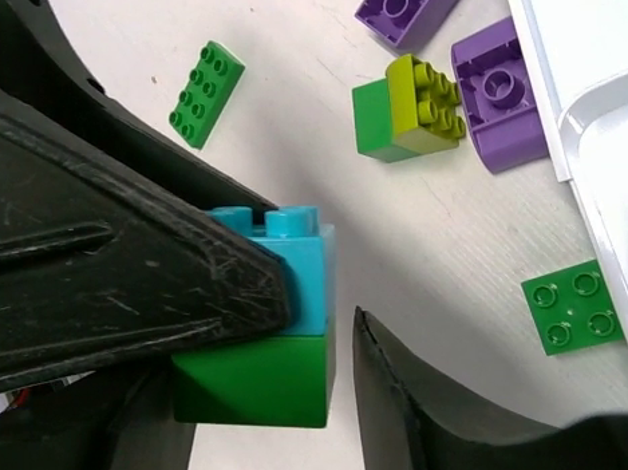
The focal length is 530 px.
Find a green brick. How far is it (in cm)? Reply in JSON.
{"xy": [371, 102], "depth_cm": 24.2}
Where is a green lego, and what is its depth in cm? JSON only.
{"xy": [571, 304], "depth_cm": 20.4}
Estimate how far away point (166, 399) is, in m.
0.106
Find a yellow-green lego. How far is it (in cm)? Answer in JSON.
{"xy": [425, 97], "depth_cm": 22.5}
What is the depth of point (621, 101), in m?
0.198
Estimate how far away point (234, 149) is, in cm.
33.9
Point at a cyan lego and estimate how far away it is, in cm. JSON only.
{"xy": [293, 236], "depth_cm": 10.3}
